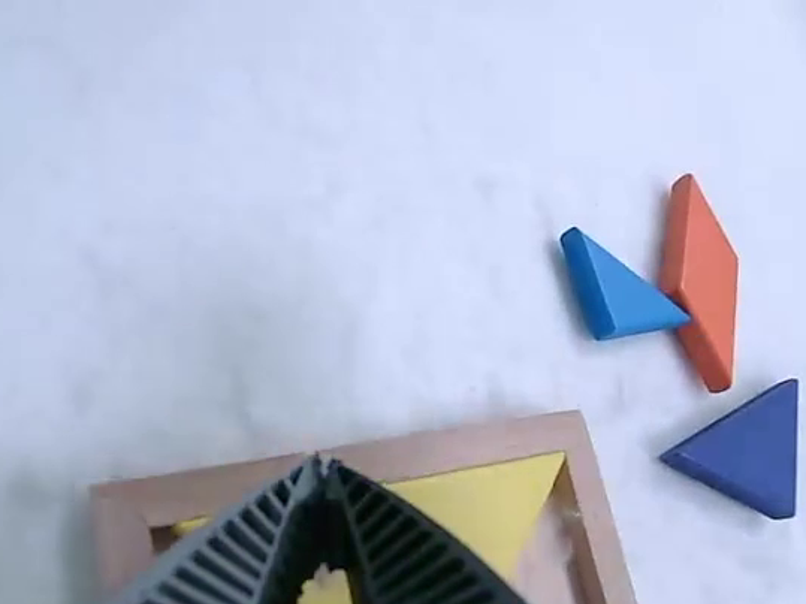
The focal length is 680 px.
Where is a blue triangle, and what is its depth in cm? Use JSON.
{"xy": [615, 289], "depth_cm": 17.8}
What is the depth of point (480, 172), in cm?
17.8
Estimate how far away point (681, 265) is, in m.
0.194
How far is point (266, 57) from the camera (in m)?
0.162
